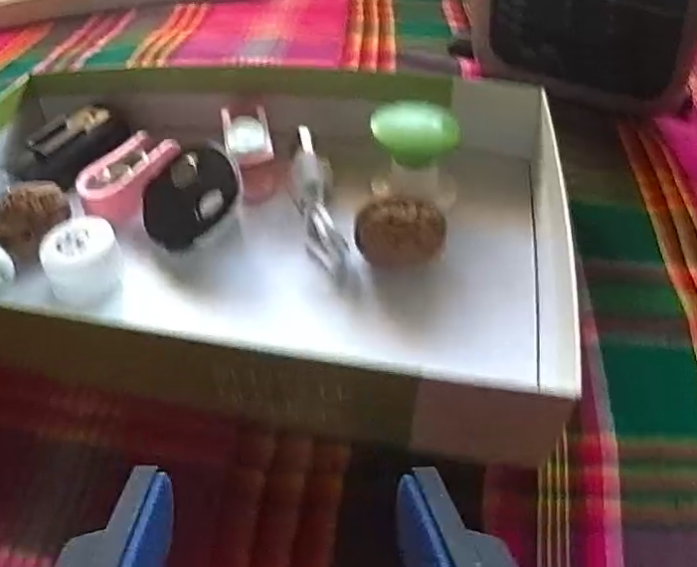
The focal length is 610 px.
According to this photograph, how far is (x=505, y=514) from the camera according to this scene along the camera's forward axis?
14.6 cm

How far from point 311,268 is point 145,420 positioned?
0.08 m

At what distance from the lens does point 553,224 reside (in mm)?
187

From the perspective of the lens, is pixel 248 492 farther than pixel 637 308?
No

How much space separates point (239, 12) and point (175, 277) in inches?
10.62

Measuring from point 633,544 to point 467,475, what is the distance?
50mm

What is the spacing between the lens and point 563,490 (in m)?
0.15

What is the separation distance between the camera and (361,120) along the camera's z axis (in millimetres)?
252

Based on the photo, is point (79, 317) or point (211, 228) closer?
point (79, 317)

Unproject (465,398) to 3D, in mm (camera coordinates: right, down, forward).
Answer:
(27, 25, 134)

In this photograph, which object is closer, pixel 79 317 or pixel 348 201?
pixel 79 317

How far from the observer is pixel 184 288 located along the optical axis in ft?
0.66

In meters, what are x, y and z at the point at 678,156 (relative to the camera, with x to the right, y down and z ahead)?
(0.163, -0.064, 0.266)

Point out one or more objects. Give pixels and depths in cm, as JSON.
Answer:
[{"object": "shallow green-and-white box", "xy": [244, 359], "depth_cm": 14.0}]

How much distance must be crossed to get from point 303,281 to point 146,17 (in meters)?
0.31

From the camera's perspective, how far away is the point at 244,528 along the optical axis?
0.14 m

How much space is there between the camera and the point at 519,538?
0.462 feet

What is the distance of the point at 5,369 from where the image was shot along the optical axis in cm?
17.5
